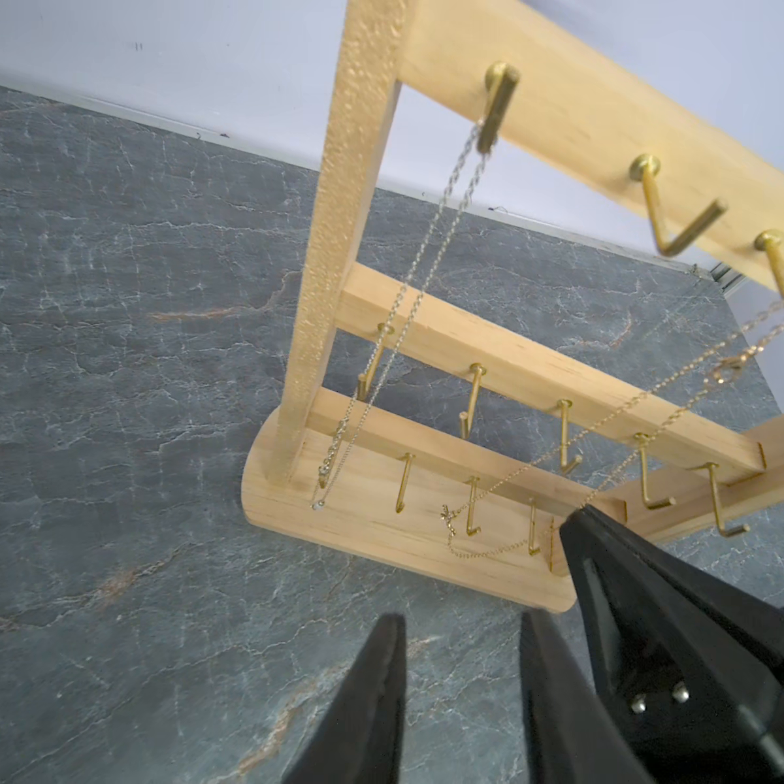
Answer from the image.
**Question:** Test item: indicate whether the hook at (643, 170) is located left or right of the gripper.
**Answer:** Right.

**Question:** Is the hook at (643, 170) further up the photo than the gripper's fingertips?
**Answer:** Yes.

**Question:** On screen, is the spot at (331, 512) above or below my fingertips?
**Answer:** Above.

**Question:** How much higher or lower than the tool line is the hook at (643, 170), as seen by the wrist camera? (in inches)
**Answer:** Up 3.3 inches.

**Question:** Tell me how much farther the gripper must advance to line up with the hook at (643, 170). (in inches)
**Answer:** 2.2 inches.

